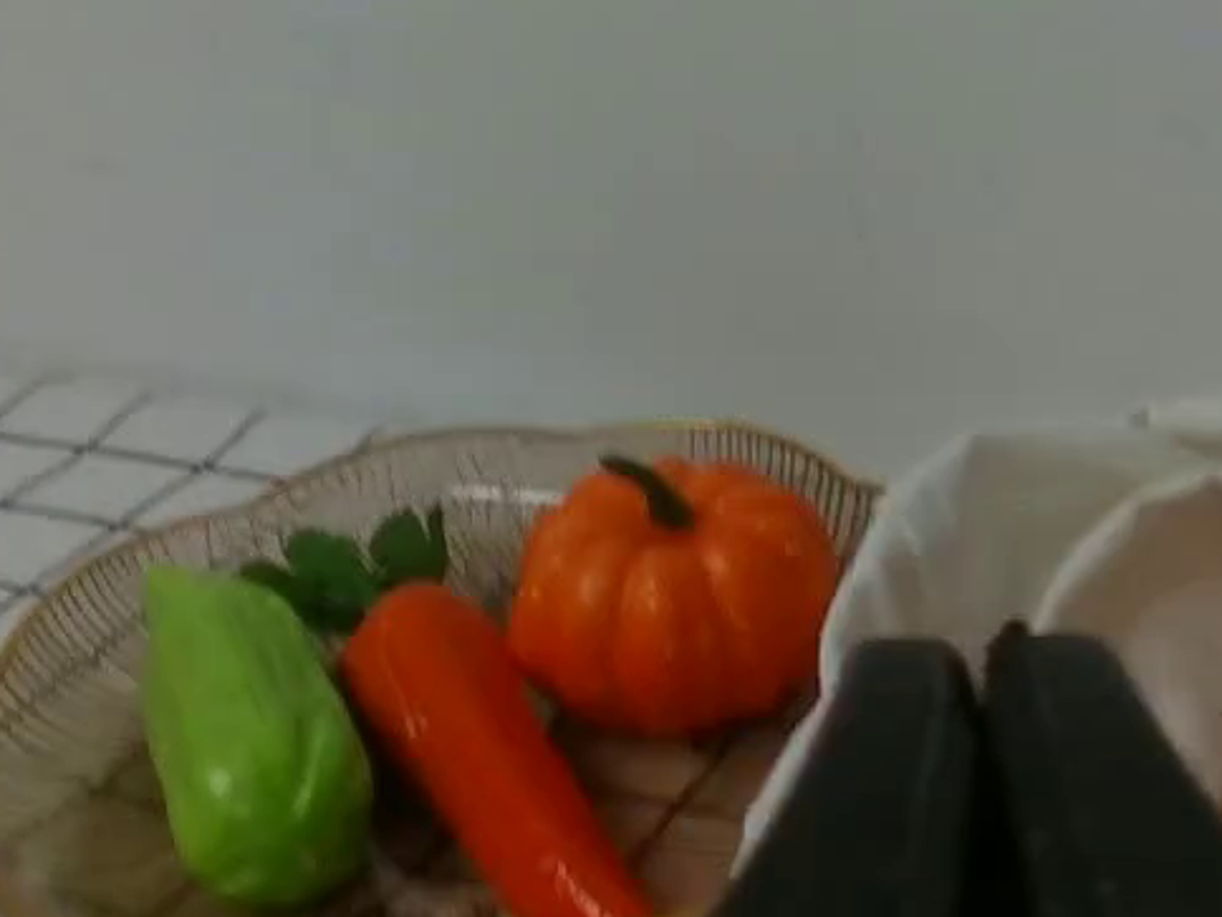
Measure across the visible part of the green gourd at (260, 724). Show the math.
Real size ≈ 4.2 cm
Edges: (153, 755), (342, 702)
Apparent size = √((342 − 153)² + (755 − 702)²) = 196 px
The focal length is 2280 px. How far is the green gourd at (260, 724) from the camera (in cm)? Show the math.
Depth = focal length × real size ÷ apparent size = 2280 × 4.2 ÷ 196 = 48.9 cm
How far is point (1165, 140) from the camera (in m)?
0.635
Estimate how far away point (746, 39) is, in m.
0.667
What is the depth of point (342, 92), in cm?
72.6
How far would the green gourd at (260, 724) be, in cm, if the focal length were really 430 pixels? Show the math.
Depth = focal length × real size ÷ apparent size = 430 × 4.2 ÷ 196 = 9.2 cm
